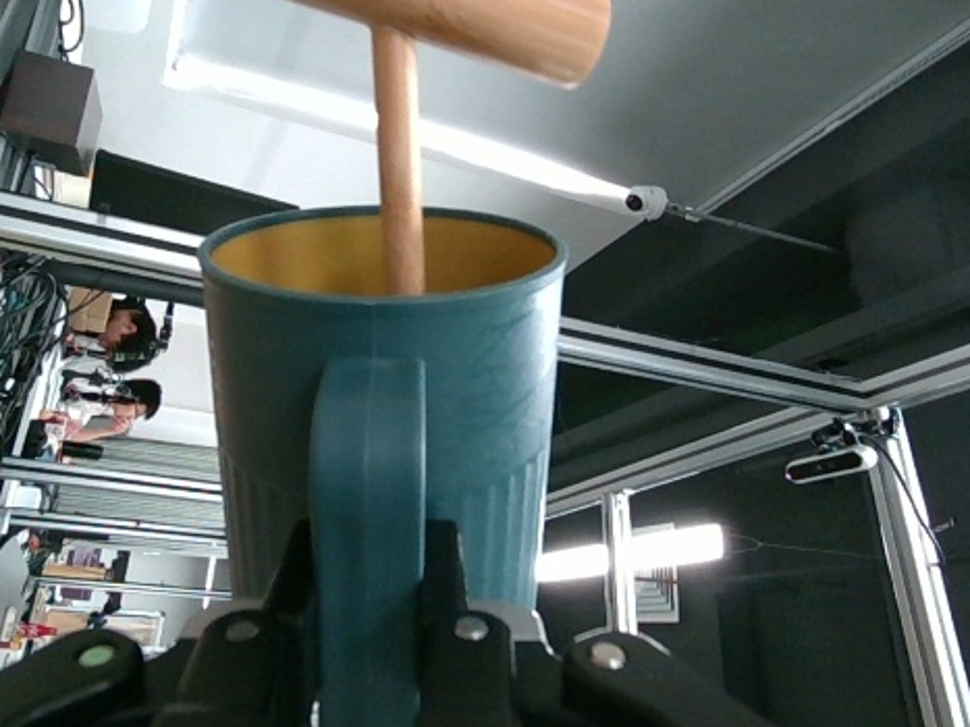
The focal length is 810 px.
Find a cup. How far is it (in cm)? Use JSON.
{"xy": [374, 412], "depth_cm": 12.9}
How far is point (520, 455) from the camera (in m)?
0.154
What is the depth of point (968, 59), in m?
2.902
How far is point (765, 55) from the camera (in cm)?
305.5
